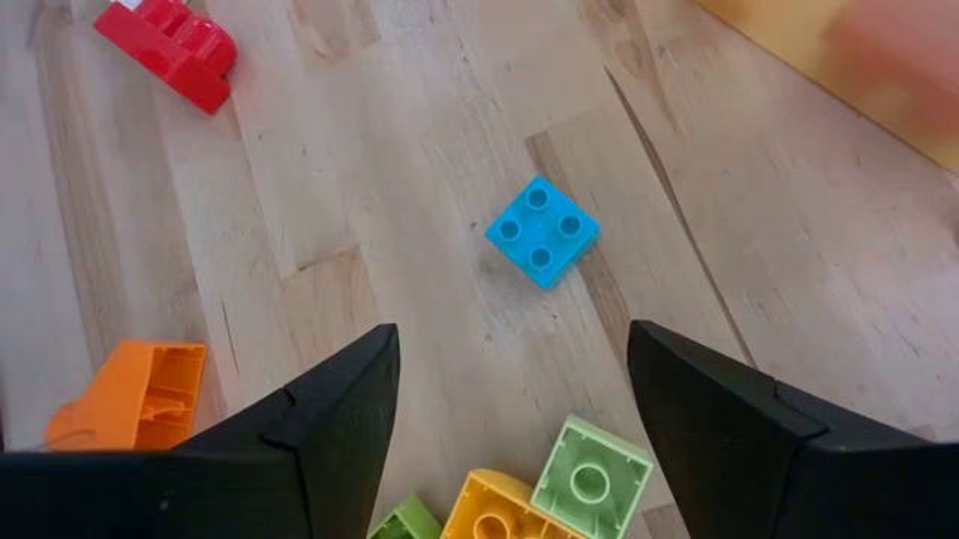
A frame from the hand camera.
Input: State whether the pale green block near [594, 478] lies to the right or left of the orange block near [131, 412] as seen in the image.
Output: Right
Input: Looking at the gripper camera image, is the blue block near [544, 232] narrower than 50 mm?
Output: Yep
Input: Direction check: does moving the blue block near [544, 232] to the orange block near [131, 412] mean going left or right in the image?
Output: Left
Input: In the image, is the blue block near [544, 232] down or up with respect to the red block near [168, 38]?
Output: Down
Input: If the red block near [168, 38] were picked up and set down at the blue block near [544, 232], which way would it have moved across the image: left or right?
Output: Right
